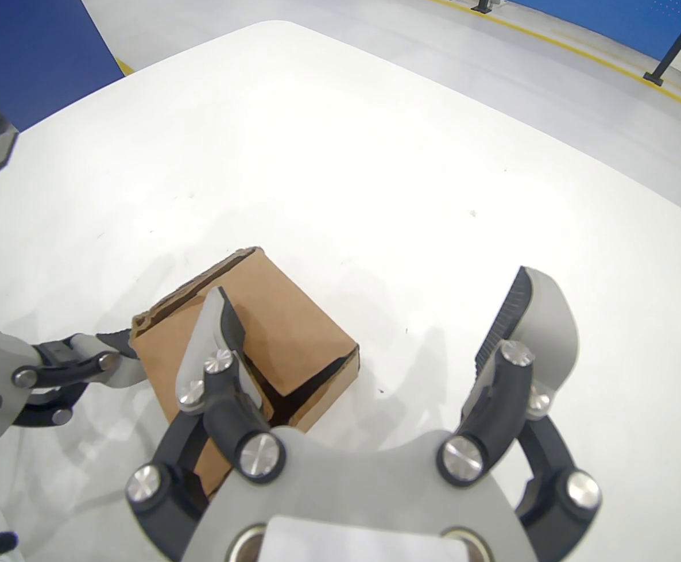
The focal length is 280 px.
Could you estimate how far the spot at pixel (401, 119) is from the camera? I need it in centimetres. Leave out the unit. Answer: 34.0
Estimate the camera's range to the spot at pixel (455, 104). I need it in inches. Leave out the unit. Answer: 14.0
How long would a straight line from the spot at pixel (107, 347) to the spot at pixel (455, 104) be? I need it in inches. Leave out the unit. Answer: 17.6
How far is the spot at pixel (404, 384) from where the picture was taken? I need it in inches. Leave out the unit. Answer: 7.7
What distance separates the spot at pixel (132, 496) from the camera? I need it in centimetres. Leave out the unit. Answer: 6.6
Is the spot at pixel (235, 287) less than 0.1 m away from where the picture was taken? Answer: No.
